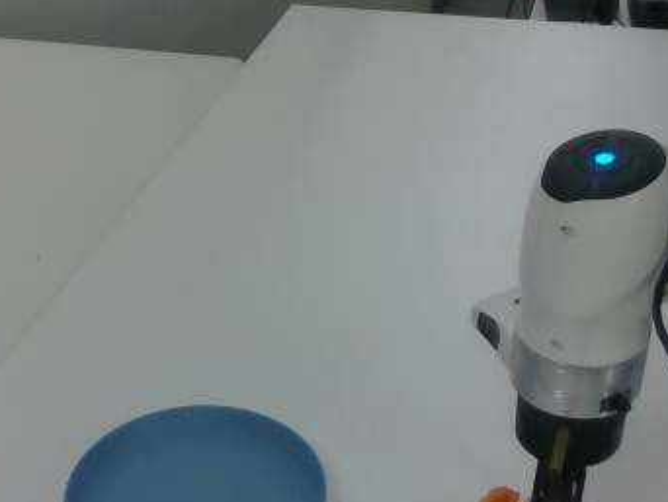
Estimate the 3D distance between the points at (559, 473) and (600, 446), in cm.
3.6
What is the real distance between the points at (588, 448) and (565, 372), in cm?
7.8
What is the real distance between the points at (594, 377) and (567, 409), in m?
0.033
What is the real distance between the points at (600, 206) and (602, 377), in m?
0.129
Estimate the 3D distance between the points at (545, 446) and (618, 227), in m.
0.192
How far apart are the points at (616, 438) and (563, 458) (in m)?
0.039
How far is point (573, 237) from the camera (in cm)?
70.9
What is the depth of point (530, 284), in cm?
75.5
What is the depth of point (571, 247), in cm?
71.2
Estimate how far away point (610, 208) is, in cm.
69.3
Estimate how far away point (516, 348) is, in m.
0.803
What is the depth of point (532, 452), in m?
0.843
